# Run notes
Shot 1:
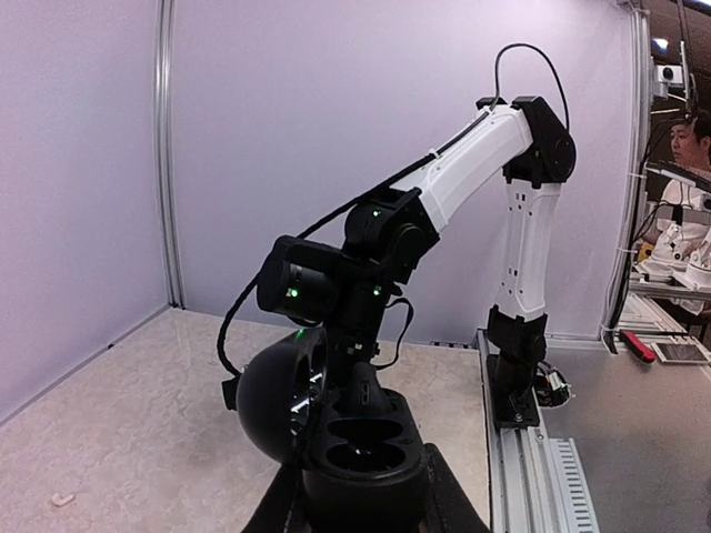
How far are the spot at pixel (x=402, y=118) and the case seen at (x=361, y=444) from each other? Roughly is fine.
28 inches
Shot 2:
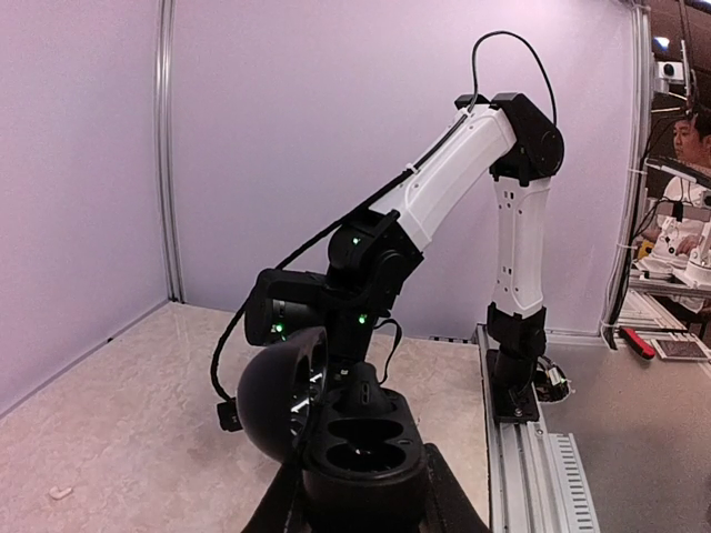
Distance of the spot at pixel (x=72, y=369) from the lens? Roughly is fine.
22 inches
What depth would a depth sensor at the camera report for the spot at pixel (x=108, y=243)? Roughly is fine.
28 inches
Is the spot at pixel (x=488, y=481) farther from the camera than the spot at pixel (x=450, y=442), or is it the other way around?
The spot at pixel (x=450, y=442)
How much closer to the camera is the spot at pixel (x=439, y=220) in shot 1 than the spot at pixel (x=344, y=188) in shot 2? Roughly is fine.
16 inches
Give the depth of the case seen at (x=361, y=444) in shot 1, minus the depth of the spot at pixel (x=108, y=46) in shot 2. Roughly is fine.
-21 inches
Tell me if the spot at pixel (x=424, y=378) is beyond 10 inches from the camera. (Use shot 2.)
Yes
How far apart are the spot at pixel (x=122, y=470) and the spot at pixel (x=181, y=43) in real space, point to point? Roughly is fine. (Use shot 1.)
34 inches
